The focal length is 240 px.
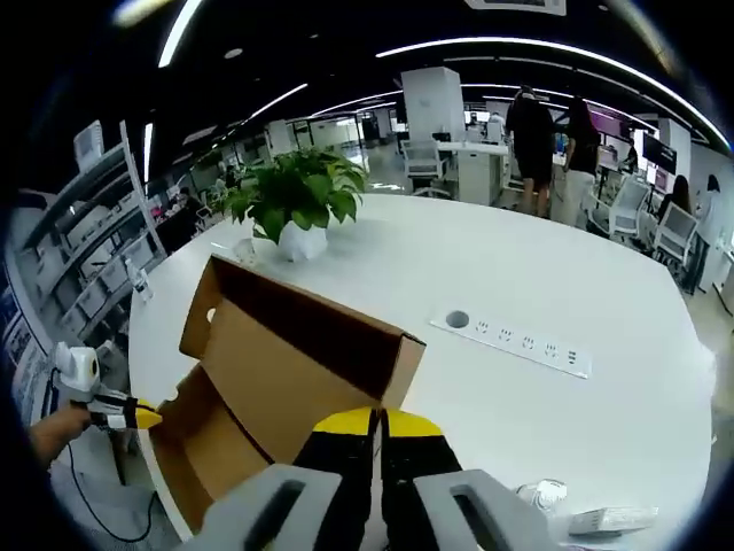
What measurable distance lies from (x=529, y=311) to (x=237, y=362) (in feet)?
1.52

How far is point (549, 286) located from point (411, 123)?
17.647ft

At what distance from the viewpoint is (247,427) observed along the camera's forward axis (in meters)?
0.20

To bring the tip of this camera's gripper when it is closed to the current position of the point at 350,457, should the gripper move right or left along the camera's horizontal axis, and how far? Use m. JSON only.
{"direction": "left", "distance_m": 0.020}

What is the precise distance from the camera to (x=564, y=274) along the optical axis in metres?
0.44

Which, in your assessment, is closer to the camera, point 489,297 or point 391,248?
point 489,297

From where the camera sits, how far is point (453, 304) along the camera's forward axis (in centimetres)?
43.1

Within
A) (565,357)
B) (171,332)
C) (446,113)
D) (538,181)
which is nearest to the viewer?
(565,357)

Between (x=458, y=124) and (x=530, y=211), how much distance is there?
3.34m

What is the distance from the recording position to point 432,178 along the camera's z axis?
2.84m

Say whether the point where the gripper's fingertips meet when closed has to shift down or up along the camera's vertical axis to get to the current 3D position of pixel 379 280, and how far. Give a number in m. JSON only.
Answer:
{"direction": "up", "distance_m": 0.087}

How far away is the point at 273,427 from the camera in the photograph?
18.3 cm

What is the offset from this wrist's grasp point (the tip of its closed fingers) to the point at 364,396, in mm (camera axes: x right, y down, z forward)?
(-21, 15, 30)

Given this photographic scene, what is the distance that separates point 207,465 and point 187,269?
3.000ft

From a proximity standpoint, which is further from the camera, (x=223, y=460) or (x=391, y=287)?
(x=391, y=287)

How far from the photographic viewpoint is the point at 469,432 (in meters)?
0.25

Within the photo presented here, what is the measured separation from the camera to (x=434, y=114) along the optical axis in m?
3.98

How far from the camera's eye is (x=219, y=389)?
23.7 cm

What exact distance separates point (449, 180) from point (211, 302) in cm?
340.2

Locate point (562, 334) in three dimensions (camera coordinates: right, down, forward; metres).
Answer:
(0.320, 0.068, 0.328)

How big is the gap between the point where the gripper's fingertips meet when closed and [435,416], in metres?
0.19

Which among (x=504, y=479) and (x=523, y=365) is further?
(x=523, y=365)

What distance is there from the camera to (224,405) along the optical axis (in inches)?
12.35

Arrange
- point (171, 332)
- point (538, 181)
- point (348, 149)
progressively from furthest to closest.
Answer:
point (348, 149) → point (538, 181) → point (171, 332)

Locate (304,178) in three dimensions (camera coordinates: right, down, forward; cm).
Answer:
(-16.3, -26.2, 48.1)

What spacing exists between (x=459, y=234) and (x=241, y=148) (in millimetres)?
6489

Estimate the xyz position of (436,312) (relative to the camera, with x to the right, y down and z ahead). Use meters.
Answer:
(0.105, 0.031, 0.422)
